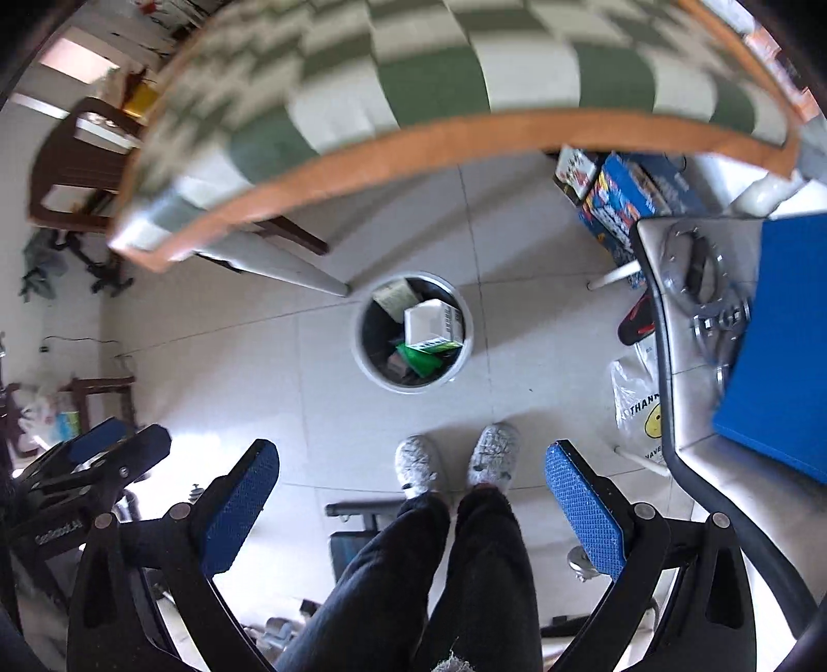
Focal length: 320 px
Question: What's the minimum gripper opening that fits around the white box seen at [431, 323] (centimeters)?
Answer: Best guess: 11.2 cm.

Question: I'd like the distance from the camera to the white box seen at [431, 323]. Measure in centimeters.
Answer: I'd say 60.9 cm.

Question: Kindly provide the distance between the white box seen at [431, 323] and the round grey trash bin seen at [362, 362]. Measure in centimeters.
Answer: About 17.2 cm, straight-line.

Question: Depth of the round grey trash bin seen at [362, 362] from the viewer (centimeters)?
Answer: Depth: 66.7 cm.

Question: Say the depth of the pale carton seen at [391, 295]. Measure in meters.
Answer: That's 0.666 m.

